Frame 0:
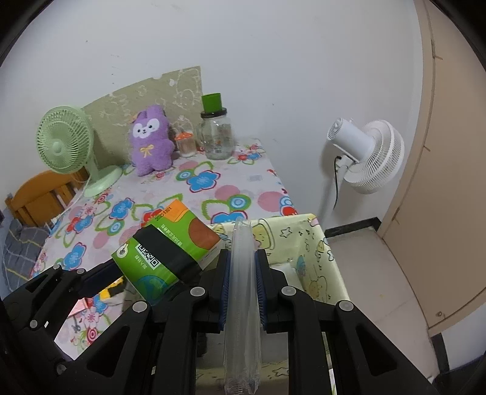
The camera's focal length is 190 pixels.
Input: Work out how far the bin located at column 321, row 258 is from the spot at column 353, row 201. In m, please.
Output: 0.992 meters
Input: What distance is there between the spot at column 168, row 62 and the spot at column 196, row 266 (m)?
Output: 0.611 meters
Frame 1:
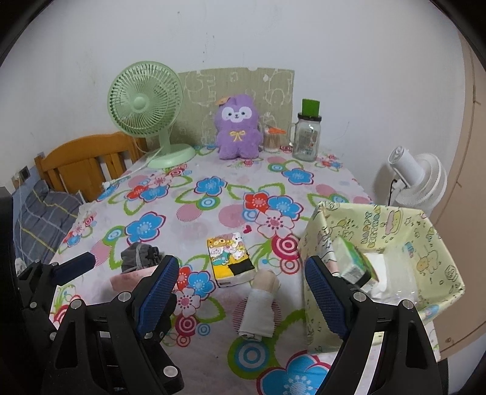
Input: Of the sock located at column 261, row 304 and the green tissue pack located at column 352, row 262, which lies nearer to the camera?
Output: the green tissue pack
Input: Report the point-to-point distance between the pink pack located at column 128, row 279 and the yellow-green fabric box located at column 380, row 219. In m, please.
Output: 0.345 meters
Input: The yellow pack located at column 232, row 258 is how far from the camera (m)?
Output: 0.240 meters
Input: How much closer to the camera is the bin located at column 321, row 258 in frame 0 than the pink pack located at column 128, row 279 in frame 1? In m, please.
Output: 0.037 meters
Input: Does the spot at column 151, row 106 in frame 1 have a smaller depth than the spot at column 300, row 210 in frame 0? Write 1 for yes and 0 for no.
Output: 1
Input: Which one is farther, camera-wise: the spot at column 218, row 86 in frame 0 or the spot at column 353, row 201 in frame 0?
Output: the spot at column 353, row 201 in frame 0
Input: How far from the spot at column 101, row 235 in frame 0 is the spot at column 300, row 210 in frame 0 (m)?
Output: 0.847 meters
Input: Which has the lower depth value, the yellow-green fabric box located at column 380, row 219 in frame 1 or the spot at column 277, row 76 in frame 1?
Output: the yellow-green fabric box located at column 380, row 219 in frame 1
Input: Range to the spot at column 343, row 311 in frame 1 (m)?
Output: 0.063 meters
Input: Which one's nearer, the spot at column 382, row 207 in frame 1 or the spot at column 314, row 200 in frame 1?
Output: the spot at column 382, row 207 in frame 1
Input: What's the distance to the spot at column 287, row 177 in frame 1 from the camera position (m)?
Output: 0.454 meters
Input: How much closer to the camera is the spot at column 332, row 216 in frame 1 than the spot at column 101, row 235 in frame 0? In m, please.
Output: 0.129 meters
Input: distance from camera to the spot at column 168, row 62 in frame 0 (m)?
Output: 0.421 meters
